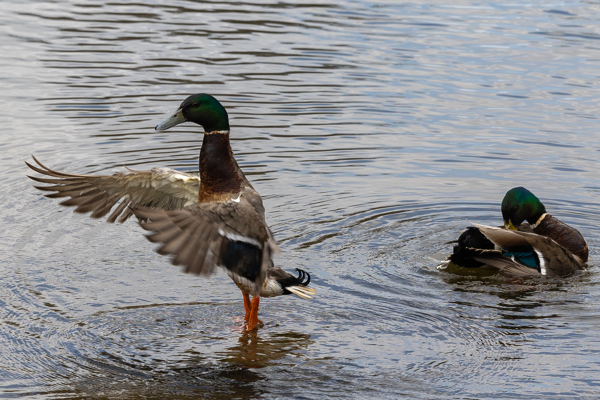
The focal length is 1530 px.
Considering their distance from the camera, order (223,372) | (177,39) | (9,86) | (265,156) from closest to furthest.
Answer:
(223,372), (265,156), (9,86), (177,39)

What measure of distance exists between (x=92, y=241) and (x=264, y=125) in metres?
6.89

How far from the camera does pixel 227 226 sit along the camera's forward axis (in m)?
10.5

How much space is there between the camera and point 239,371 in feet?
34.3

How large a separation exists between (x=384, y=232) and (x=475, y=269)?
132 cm

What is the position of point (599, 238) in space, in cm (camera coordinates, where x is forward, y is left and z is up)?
(1520, -297, -38)

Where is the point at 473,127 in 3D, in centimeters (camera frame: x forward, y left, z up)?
(2155, -243, 101)

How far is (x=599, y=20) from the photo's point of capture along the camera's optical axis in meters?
32.5

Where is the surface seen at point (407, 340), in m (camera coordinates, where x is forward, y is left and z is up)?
(11.21, -0.78, -1.03)

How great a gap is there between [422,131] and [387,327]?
977 centimetres

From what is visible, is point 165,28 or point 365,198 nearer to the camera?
point 365,198

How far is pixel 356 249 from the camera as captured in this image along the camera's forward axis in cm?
1437

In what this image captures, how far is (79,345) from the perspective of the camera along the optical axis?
10.7 metres

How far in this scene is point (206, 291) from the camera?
42.2 ft

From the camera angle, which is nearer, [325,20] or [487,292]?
[487,292]

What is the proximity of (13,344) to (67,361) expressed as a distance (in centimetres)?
55

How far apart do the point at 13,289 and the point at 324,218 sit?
14.0 feet

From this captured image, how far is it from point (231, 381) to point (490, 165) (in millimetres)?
9429

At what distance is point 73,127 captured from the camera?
66.7 ft

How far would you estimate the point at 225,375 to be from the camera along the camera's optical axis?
1030 cm

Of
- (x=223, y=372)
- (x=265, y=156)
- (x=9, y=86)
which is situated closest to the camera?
(x=223, y=372)

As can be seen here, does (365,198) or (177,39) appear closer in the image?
(365,198)

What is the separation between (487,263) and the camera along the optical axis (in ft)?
44.4
